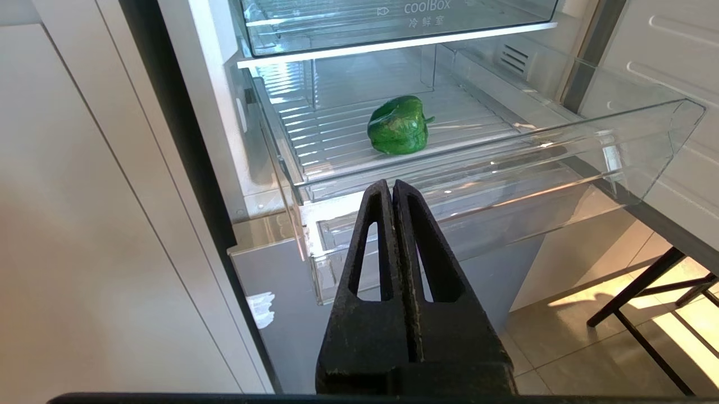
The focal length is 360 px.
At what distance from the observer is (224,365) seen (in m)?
0.748

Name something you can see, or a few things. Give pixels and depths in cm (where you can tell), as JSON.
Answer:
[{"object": "drawer", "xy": [505, 163]}, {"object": "pepper", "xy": [397, 125], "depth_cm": 49.9}]

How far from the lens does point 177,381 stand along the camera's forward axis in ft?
2.359

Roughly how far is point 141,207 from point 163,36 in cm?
22.0

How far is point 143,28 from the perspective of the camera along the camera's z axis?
37.1 cm

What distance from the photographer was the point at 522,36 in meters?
0.573

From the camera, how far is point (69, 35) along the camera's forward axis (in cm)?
34.1

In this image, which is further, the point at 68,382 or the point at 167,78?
the point at 68,382

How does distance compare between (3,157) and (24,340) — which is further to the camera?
(24,340)

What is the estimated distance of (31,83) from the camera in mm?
352

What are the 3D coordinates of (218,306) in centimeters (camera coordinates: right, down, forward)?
(-25.4, 18.1, 63.7)

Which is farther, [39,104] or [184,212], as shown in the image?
[184,212]

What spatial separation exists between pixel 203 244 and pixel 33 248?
198 millimetres

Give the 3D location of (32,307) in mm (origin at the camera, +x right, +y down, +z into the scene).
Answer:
(-462, 145, 502)

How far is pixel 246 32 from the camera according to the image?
15.71 inches

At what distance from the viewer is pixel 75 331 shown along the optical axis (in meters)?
0.553

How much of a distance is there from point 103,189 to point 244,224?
17.4cm
